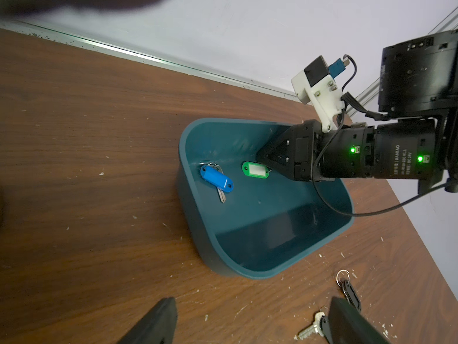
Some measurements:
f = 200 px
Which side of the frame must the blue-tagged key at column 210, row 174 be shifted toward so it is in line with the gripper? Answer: Right
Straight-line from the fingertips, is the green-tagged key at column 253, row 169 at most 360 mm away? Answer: Yes
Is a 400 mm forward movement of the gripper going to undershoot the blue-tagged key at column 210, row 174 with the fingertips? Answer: No
